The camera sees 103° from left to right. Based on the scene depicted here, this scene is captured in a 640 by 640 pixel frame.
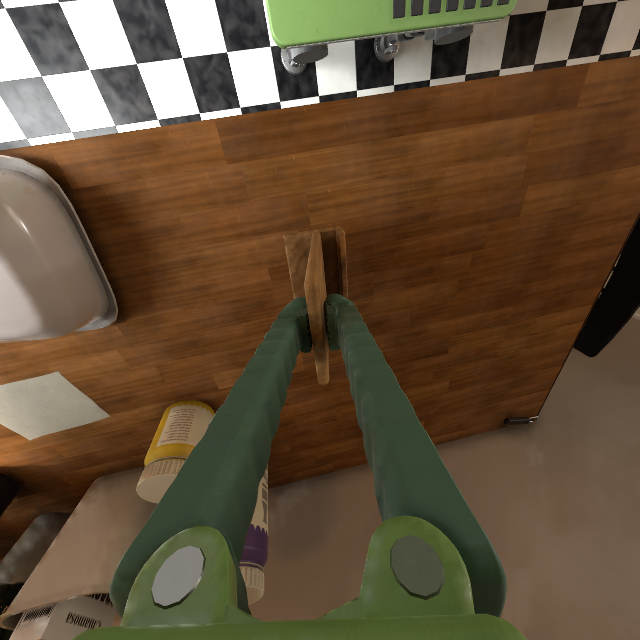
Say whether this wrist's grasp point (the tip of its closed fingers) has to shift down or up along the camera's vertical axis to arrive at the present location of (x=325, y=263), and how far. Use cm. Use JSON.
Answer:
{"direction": "up", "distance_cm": 7.0}

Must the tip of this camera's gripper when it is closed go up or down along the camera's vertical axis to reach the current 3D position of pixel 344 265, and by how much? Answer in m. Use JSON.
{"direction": "up", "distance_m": 0.065}

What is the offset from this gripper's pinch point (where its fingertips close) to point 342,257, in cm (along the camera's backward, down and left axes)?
(-6.9, -7.3, -2.7)

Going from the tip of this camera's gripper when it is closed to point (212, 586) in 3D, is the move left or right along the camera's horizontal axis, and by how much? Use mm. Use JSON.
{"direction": "left", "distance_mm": 19}

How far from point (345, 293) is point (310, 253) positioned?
11.1 centimetres

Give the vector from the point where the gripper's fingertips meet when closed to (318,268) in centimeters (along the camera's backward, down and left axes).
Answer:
(3.3, -3.9, 0.1)

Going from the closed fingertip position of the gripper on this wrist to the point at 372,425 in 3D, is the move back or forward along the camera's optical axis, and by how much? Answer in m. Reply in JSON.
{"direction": "back", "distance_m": 0.145}

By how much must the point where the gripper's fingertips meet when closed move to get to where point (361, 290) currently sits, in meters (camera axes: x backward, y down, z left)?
(-0.186, -0.048, -0.069)

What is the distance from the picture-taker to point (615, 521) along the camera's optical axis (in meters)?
0.54

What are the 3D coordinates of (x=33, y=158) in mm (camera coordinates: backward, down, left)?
(-269, -171, 303)

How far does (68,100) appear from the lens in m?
0.90

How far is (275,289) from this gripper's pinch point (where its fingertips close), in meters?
0.18

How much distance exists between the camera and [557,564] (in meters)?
0.50

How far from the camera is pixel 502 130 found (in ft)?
1.09

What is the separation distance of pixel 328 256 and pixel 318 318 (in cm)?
15.0

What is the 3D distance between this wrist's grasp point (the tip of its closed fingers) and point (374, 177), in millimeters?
225

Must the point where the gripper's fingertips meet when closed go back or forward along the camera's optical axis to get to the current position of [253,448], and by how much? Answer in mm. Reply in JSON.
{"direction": "back", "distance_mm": 142}

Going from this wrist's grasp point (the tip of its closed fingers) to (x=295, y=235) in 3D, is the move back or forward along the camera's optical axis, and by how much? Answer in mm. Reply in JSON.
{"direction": "forward", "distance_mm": 63}

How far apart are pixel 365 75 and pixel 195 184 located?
1117 mm

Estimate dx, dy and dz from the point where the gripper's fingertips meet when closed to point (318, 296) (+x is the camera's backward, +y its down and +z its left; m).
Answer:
(0.054, -0.015, 0.000)
